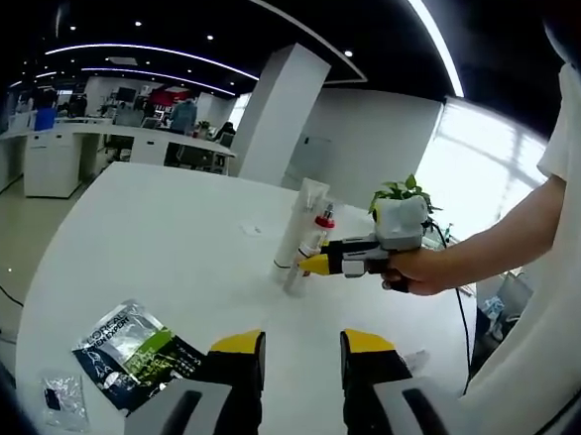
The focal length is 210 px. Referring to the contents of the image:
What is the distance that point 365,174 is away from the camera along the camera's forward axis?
106.72 inches

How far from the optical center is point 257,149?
254.4cm

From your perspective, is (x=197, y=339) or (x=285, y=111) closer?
(x=197, y=339)

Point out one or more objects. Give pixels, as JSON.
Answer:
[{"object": "small clear packet", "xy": [61, 399]}]

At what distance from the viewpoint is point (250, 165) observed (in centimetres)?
260.1

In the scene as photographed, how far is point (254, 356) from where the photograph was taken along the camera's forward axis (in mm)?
76

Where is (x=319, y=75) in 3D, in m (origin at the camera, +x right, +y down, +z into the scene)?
(0.382, -2.019, 2.455)

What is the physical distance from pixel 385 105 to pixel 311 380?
327.4 centimetres

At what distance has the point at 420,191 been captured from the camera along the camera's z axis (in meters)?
1.043

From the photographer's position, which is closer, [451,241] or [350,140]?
[451,241]

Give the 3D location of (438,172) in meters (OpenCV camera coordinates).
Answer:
(1.749, -0.577, 2.009)

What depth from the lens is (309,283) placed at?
1.257 ft

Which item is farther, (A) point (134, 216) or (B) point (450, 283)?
(A) point (134, 216)

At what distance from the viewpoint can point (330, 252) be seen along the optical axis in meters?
0.309

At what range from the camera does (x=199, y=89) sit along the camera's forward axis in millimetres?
4653

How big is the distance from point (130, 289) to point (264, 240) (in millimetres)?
326

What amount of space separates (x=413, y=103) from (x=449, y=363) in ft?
9.989

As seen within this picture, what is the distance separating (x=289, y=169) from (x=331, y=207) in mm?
3355
